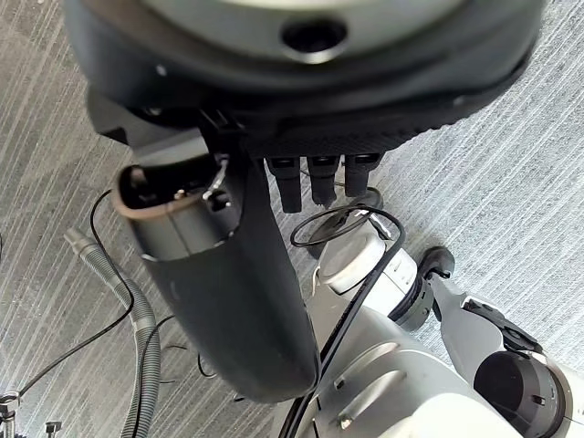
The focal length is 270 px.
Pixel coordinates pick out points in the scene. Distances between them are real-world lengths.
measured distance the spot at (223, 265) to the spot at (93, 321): 0.982 metres.
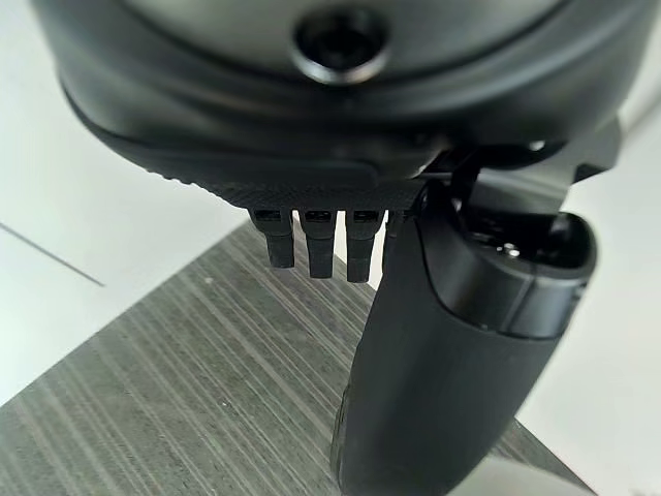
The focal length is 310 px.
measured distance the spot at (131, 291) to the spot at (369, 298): 0.485 metres.
